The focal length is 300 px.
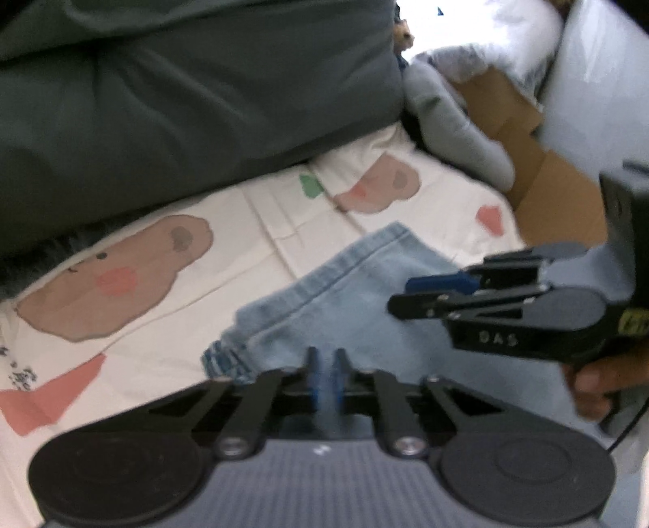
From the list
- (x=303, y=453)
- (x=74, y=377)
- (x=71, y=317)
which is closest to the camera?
(x=303, y=453)

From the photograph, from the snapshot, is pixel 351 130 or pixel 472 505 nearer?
pixel 472 505

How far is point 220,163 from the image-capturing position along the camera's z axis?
0.310 meters

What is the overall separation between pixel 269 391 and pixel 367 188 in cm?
36.2

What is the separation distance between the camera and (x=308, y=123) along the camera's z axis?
352mm

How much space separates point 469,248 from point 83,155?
45.8 centimetres

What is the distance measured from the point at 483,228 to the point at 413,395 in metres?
0.390

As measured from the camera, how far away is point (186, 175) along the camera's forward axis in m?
0.289

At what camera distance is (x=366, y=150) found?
0.412 m

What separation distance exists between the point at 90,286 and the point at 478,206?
1.642 ft

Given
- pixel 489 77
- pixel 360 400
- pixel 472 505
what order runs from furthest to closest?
pixel 489 77 → pixel 360 400 → pixel 472 505

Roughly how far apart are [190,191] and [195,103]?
4.04 inches

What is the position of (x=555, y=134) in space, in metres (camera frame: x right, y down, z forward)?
(0.535, -0.345, 0.463)

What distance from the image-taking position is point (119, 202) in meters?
0.249

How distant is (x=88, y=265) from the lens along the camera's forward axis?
0.212 meters

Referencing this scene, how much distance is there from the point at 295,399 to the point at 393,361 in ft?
0.321

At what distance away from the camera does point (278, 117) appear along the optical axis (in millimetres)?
324

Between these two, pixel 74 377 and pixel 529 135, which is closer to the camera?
pixel 74 377

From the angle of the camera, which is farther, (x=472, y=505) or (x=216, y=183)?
(x=216, y=183)

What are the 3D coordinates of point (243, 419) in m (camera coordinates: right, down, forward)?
(-0.020, 0.034, 0.070)

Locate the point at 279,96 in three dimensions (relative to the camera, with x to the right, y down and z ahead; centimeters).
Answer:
(-5.1, -22.7, 30.7)

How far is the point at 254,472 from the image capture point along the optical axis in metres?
0.050

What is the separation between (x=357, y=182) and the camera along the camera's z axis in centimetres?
40.1
